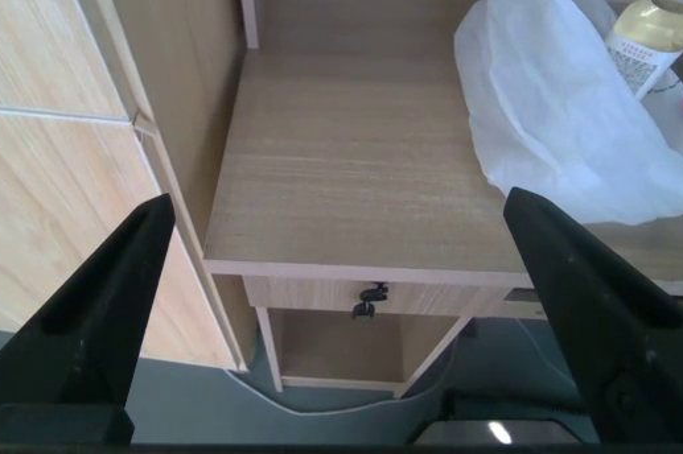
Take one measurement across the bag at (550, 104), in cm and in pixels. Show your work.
Real size ≈ 21.7 cm
Edge pixels: (470, 122), (678, 78)
Size in pixels = √((678 - 470)² + (122 - 78)²) = 213 px
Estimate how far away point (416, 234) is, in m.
0.41
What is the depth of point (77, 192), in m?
0.45
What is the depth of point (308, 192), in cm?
44.3
